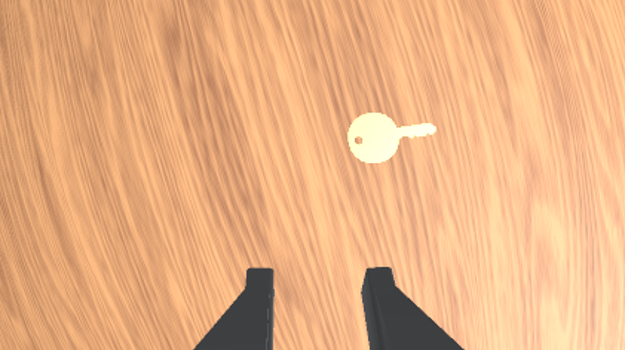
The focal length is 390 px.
The key is located 99 mm from the end effector's fingertips.
The arm's lateral step to align the jaws with pixel (386, 180) is 41 mm to the right.
Relative to the gripper, pixel (502, 34) is on the right.
